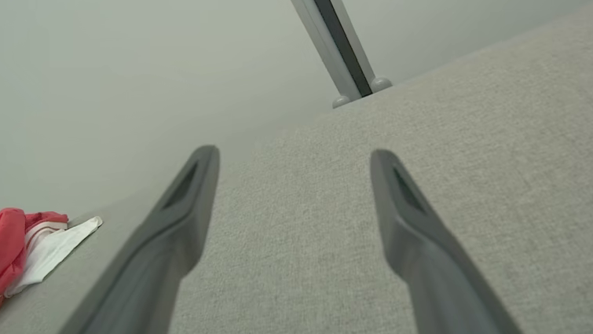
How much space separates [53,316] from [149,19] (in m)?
0.525

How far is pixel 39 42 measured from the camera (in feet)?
2.428

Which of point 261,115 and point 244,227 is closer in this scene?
point 244,227

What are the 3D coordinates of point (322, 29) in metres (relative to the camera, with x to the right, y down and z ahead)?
(0.047, -0.249, 0.677)

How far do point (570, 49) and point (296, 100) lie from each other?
507 mm

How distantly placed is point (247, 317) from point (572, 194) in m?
0.204

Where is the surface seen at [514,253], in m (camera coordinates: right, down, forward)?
(0.112, 0.044, 0.199)

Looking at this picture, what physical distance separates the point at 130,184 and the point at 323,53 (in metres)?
0.564

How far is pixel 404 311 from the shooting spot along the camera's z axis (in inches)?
8.08

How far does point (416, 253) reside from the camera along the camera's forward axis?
3.04 inches

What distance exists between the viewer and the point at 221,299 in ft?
0.909

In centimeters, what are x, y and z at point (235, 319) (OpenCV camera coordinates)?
(-4.0, 9.9, 25.7)

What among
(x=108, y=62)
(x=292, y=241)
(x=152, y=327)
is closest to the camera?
(x=152, y=327)

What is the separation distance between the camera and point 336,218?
0.282m

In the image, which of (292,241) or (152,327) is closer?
(152,327)

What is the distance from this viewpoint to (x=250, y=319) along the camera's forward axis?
25.0cm

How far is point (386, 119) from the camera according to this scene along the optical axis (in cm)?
36.2

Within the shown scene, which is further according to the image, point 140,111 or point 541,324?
point 140,111

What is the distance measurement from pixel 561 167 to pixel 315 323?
0.171 m

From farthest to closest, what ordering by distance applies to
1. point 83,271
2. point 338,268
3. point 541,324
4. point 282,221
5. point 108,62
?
point 108,62
point 83,271
point 282,221
point 338,268
point 541,324

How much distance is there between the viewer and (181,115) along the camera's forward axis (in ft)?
2.643

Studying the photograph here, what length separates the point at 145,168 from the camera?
0.897 m

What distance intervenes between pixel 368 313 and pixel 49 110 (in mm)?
870
